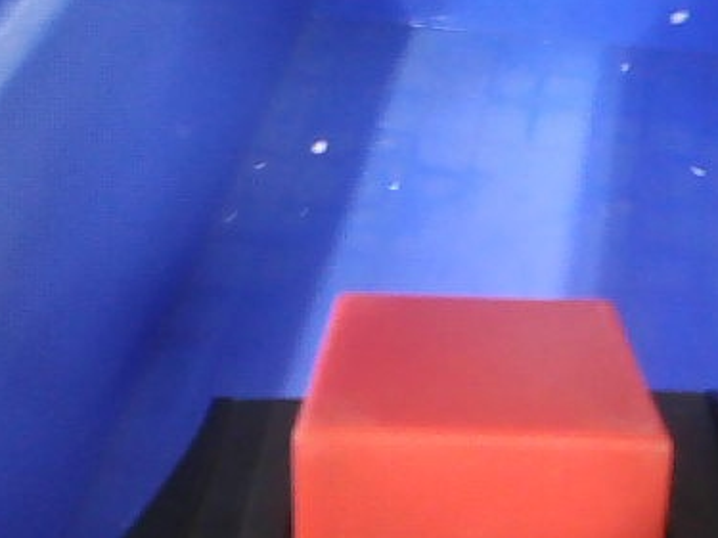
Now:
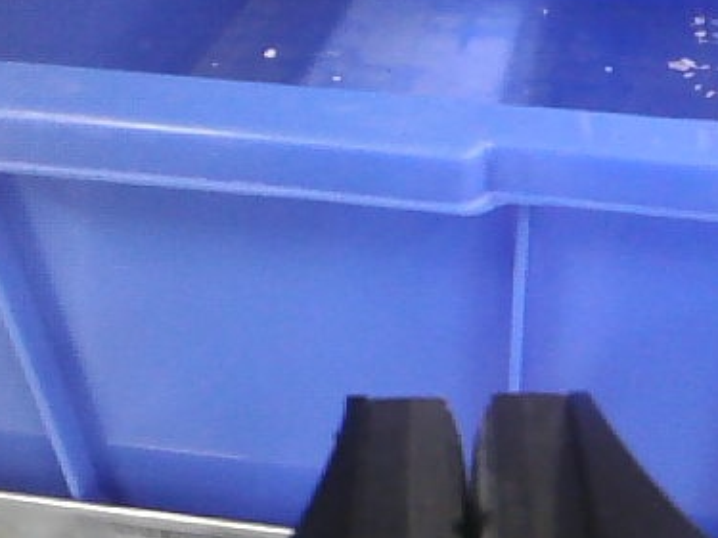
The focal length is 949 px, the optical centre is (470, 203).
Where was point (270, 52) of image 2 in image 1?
[320, 146]
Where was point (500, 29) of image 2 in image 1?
[574, 98]
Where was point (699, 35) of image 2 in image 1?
out of view
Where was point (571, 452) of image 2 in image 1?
on the gripper
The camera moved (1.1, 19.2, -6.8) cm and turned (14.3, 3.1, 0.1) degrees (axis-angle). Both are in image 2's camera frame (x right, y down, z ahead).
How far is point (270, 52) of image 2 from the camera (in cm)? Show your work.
Match in image 1: (320, 146)
Lens distortion: small
Without the rotation = (320, 146) rotated by (-14.3, -3.1, -0.1) degrees = (264, 386)
Disparity in y = 386 - 52 = 334 px
Pixels from centre = 386 - 203 = 183 px
Depth = (focal length * move down - pixels from centre * move ahead) / disparity = (949 * 19.2 - 183 * (-6.8)) / 334 = (18220.8 - (-1244.4)) / 334 = 19465.2 / 334 = 58.3 cm
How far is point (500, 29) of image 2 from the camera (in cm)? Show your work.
Match in image 1: (574, 98)
Lens distortion: small
Without the rotation = (574, 98) rotated by (-14.3, -3.1, -0.1) degrees = (522, 336)
Disparity in y = 336 - 29 = 307 px
Pixels from centre = 336 - 203 = 133 px
Depth = (focal length * move down - pixels from centre * move ahead) / disparity = (949 * 19.2 - 133 * (-6.8)) / 307 = (18220.8 - (-904.4)) / 307 = 19125.2 / 307 = 62.3 cm
